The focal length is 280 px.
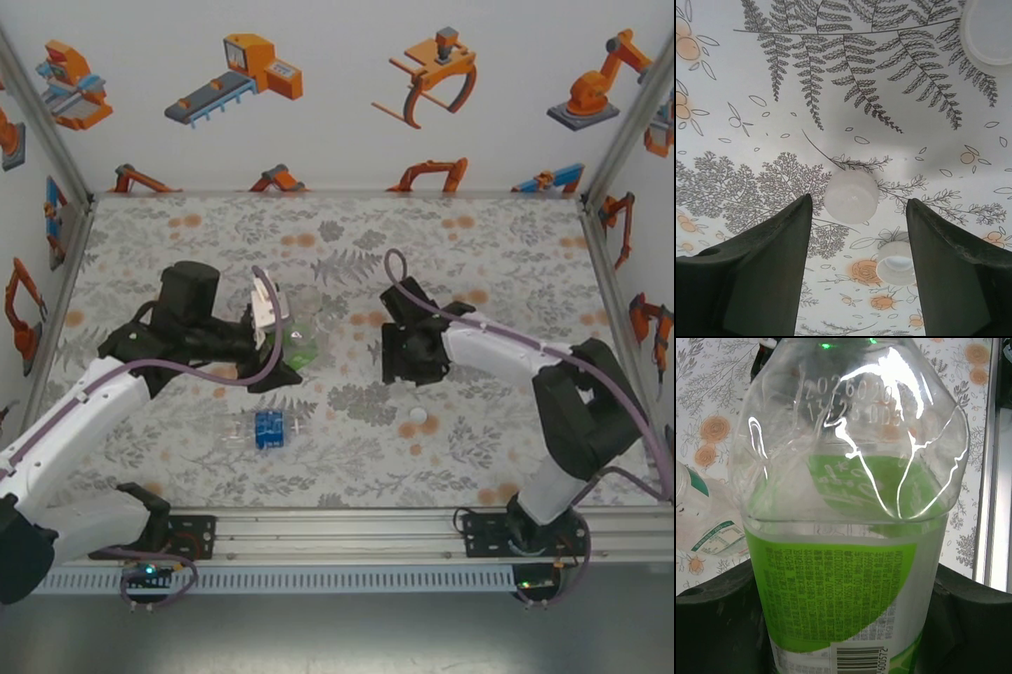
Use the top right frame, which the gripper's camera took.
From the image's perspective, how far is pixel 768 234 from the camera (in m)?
0.09

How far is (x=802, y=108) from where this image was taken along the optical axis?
0.15 m

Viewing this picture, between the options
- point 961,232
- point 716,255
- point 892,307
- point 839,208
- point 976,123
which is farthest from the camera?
point 892,307

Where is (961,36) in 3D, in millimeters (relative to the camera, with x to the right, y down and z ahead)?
(52, -58, 117)

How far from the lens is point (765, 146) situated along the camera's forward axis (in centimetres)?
16.6

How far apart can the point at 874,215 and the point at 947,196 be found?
47mm

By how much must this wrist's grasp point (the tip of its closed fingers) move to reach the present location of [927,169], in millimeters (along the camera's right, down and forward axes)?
(40, -18, 5)

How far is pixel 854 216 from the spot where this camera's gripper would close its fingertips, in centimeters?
1.6

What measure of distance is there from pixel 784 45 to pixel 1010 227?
0.17 meters

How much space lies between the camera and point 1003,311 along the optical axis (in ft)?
0.17

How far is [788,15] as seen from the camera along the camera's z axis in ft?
0.41

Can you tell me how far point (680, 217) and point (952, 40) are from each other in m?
0.21

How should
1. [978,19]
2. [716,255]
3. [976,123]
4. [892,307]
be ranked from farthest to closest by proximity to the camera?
[892,307]
[976,123]
[978,19]
[716,255]

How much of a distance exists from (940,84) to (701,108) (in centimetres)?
13.1

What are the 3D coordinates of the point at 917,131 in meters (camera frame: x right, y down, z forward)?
(0.039, -0.019, 0.144)

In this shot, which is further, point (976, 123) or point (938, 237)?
point (976, 123)

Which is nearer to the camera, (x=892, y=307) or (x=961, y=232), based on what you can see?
(x=961, y=232)

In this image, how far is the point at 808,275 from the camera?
0.731ft

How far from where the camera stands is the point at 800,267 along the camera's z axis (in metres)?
0.12

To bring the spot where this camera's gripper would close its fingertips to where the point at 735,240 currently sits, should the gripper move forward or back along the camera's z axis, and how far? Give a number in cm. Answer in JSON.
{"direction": "back", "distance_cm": 6.1}

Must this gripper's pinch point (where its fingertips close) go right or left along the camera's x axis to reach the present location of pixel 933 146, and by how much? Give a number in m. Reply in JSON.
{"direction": "right", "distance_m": 0.041}

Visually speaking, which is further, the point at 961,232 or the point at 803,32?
the point at 803,32

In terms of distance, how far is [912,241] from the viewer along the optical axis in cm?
12.9

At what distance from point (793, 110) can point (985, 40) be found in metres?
0.10

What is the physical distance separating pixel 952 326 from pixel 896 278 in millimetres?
121

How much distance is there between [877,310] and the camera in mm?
233

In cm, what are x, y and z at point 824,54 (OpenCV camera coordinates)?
(-0.9, -5.4, 13.2)
